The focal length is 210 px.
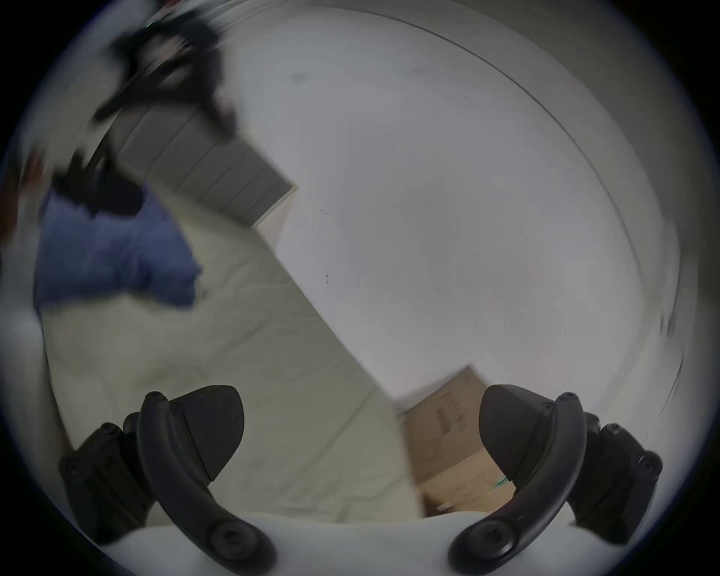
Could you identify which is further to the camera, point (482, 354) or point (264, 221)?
point (264, 221)

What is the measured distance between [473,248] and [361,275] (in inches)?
26.12

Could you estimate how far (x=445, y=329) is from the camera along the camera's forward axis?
1122mm

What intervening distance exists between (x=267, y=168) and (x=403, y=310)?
1044mm

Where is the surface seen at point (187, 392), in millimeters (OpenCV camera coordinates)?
(-318, 191, 277)

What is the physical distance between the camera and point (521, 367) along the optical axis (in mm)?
1045

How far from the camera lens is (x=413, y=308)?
1144mm

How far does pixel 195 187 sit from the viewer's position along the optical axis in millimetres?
659

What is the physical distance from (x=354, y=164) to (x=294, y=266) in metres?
0.73

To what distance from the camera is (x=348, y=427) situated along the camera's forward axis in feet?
1.93

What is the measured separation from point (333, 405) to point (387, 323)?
61.0 centimetres

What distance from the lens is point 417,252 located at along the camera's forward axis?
3.727 feet

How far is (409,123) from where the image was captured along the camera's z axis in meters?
1.12

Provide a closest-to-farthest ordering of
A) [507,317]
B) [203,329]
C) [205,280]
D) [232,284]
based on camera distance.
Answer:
[203,329], [205,280], [232,284], [507,317]

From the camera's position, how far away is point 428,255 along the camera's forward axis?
1.13 metres

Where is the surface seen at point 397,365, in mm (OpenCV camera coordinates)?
(214, 439, 1161)

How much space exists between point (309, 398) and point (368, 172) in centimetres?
120.2

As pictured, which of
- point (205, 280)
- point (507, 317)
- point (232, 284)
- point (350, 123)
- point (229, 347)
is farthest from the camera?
point (350, 123)

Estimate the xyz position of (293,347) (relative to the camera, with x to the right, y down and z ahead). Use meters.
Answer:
(-0.234, 0.206, 0.709)

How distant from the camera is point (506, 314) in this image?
3.490 ft

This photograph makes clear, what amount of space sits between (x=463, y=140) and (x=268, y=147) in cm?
137.0

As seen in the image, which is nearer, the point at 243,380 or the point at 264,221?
the point at 243,380

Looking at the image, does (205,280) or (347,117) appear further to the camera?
(347,117)
